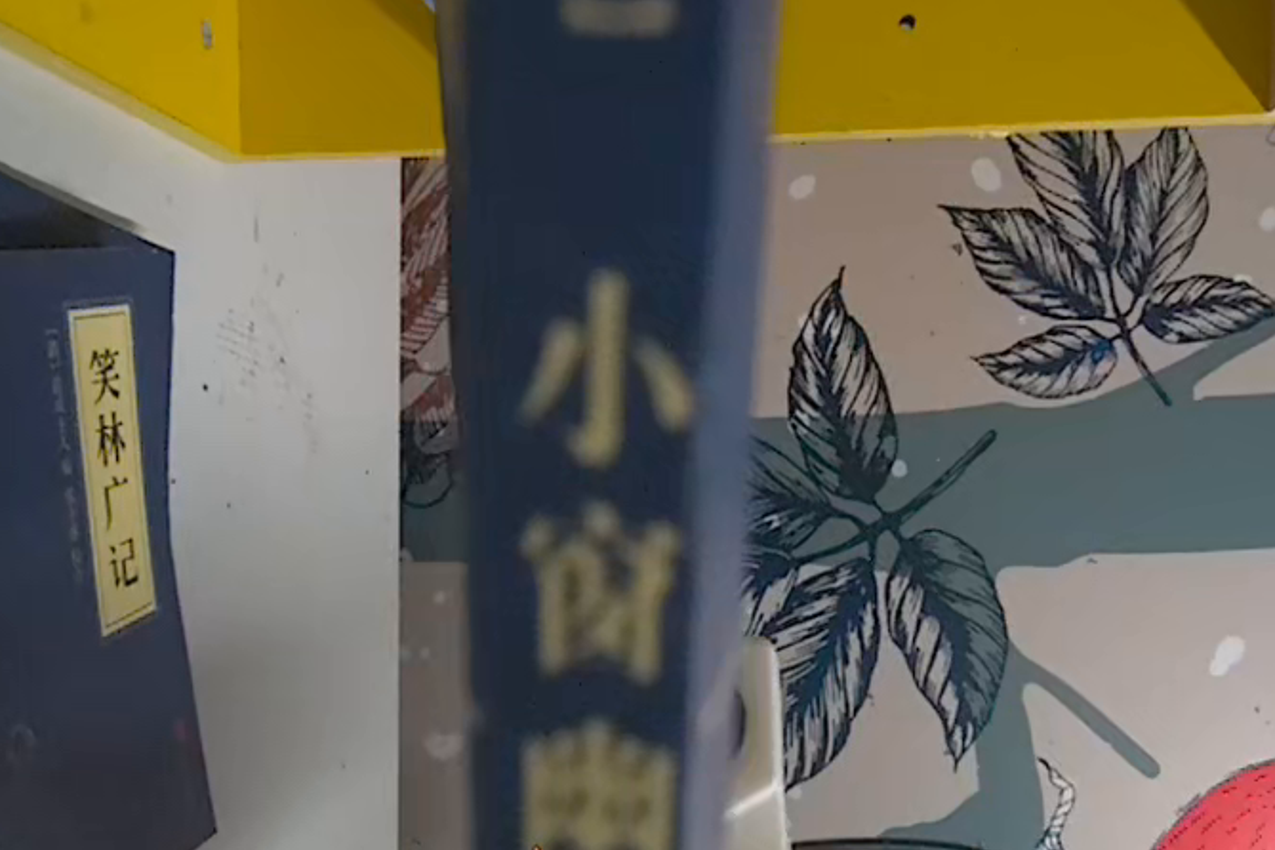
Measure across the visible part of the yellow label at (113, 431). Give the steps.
Real size ≈ 9.2 cm
Opposite edges: (98, 304), (136, 622)
Apparent size = √((136 − 98)² + (622 − 304)²) = 320 px
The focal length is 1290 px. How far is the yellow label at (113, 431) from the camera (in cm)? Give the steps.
Depth = focal length × real size / apparent size = 1290 × 9.2 / 320 = 37.1 cm
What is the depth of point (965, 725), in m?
0.774
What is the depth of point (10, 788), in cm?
34.6
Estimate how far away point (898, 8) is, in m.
0.469
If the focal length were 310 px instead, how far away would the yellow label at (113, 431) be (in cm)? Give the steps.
Depth = focal length × real size / apparent size = 310 × 9.2 / 320 = 8.9 cm
